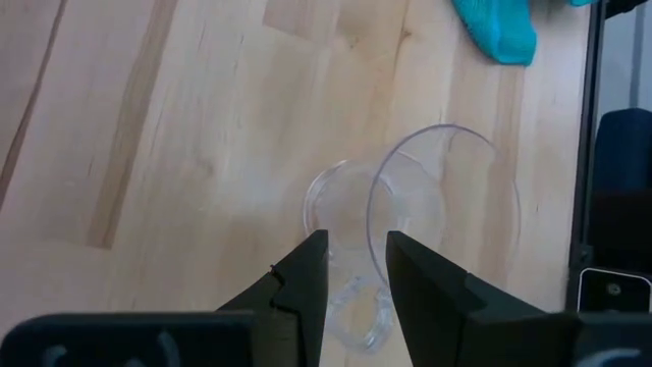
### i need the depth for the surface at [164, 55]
19.8 cm.

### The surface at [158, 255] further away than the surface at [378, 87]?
No.

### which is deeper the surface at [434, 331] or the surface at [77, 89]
The surface at [77, 89].

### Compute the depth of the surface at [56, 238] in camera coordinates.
17.1 cm.

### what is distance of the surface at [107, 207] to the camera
18.1 cm.

